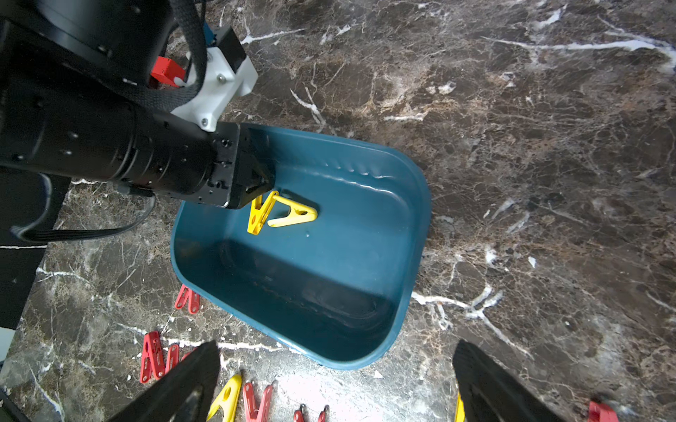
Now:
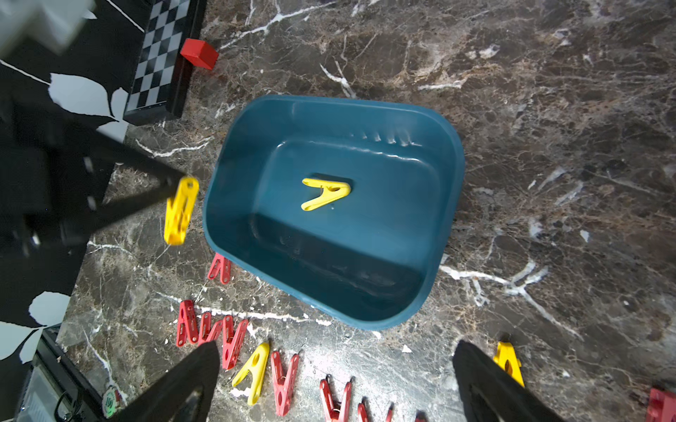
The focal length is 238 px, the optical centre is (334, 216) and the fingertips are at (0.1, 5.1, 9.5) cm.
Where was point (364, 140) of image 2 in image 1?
[338, 170]
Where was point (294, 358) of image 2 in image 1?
[267, 389]
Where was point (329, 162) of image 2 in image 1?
[301, 186]
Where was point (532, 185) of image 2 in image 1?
[486, 215]
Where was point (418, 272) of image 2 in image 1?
[391, 301]
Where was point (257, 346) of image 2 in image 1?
[229, 379]
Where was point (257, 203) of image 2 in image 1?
[230, 228]
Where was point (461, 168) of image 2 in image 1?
[427, 203]
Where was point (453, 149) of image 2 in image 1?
[419, 188]
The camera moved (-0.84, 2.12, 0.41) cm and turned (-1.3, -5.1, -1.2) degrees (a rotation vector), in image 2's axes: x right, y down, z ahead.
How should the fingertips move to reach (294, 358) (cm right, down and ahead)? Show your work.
In image 1: (267, 389)
Lens distortion: small
Without the rotation = (267, 389) rotated by (1.3, 5.1, 1.2) degrees = (287, 376)
Shift in y = 376 - 358 = 18 px
Pixels from centre = 376 - 216 = 160 px
Depth = (focal length * move down - pixels from centre * move ahead) / shift = (238 * 2.12 - 160 * 0.41) / 18 = (504.56 - 65.6) / 18 = 438.96 / 18 = 24.4 cm
Right of the camera: about -4.1 cm
Down from the camera: about 13.6 cm
From the fingertips = (right, down, depth) - fingertips = (-4.1, 13.6, 24.4) - (0.1, 5.1, 9.5) = (-4.2, 8.5, 14.9) cm
If I closed now, would that point be between the fingertips? no
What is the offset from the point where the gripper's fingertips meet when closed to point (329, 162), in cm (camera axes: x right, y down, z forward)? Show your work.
In image 1: (301, 186)
Lens distortion: small
Without the rotation = (301, 186) rotated by (1.3, 5.1, 1.2) degrees = (323, 180)
Shift in y = 180 - 162 = 18 px
Pixels from centre = 180 - 216 = -36 px
Depth = (focal length * move down - pixels from centre * move ahead) / shift = (238 * 2.12 - (-36) * 0.41) / 18 = (504.56 - (-14.76)) / 18 = 519.32 / 18 = 28.9 cm
Right of the camera: about -0.6 cm
Down from the camera: about -6.1 cm
From the fingertips = (right, down, depth) - fingertips = (-0.6, -6.1, 28.9) - (0.1, 5.1, 9.5) = (-0.7, -11.2, 19.4) cm
If I closed now, would that point be between the fingertips? no
